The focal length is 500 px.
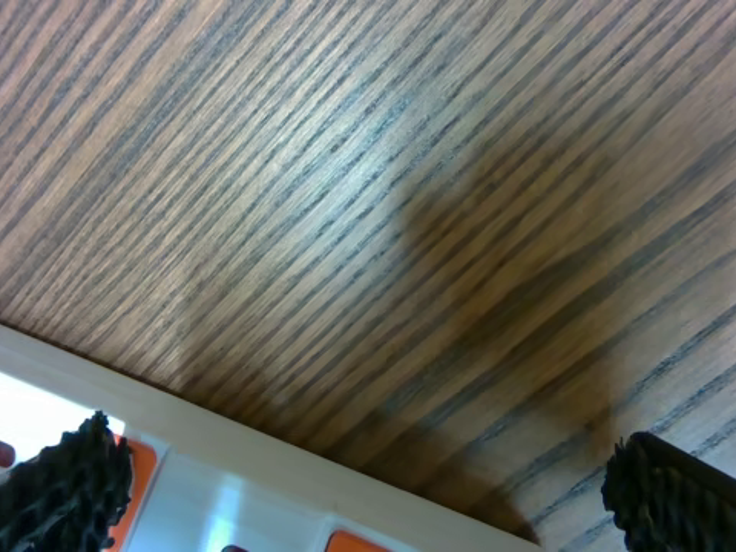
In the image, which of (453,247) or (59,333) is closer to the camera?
(453,247)

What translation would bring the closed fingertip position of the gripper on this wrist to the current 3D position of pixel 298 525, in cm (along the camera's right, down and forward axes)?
(-1.6, 1.3, 0.1)

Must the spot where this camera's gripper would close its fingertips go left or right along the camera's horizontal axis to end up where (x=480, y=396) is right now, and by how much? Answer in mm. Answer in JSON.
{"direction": "right", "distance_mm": 22}

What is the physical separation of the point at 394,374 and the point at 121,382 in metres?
0.064

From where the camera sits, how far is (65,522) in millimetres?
78

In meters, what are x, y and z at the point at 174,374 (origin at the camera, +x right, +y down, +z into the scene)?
(-0.046, 0.024, 0.120)

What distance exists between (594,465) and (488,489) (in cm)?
2.3

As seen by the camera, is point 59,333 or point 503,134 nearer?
point 503,134

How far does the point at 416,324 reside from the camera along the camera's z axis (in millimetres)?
106

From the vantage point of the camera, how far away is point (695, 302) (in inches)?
3.75

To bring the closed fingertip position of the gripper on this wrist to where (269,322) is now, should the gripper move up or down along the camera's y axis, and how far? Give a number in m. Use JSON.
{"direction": "up", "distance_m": 0.024}

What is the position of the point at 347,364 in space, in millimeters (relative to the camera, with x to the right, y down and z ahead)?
(-4, 20, 111)

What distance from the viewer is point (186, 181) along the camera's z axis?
0.367 ft

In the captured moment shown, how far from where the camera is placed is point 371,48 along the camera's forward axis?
9.9cm

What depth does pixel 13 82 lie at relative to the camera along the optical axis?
0.116 m

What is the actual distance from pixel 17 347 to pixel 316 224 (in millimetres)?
78

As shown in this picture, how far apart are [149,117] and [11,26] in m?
0.039

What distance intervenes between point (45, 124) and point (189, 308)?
5.4 centimetres

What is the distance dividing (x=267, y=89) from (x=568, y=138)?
0.062m

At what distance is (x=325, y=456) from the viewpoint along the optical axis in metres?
0.115

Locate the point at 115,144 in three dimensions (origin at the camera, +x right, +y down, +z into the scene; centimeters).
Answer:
(-5.7, -3.0, 11.4)

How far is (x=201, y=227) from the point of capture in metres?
0.113

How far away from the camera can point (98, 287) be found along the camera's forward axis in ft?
0.395

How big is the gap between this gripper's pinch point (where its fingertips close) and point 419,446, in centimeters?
1.9
